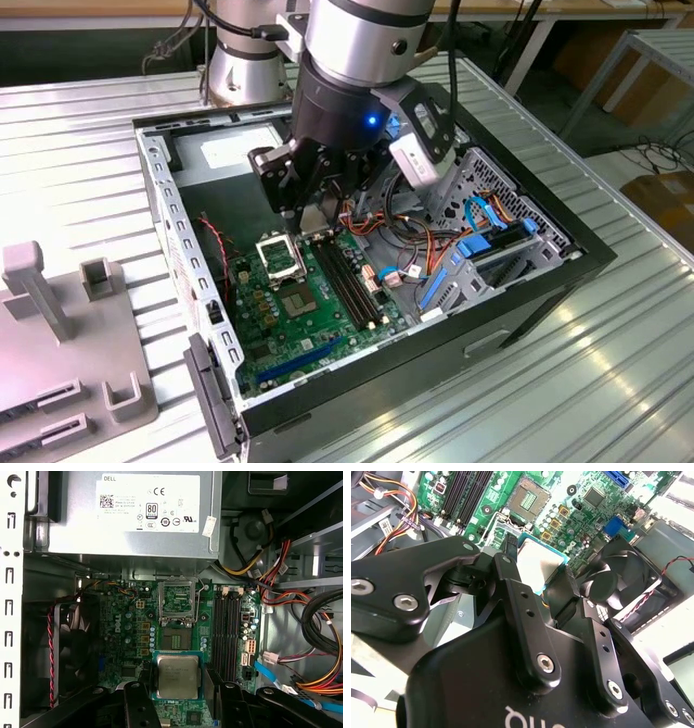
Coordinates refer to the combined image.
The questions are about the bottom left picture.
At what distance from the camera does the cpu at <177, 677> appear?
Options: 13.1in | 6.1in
6.1in
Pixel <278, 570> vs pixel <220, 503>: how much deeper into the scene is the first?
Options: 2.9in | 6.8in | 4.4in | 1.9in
4.4in
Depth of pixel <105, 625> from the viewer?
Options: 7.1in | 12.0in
12.0in
